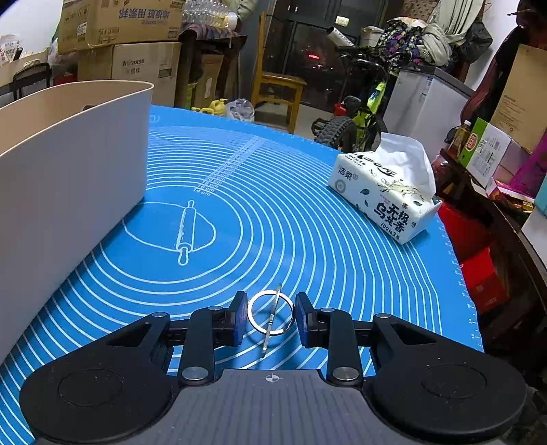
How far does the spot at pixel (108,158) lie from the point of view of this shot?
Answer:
15.2 centimetres
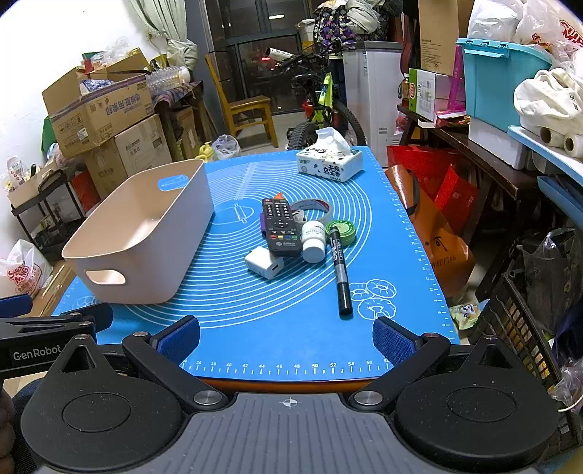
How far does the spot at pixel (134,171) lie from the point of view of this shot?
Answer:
105.6 centimetres
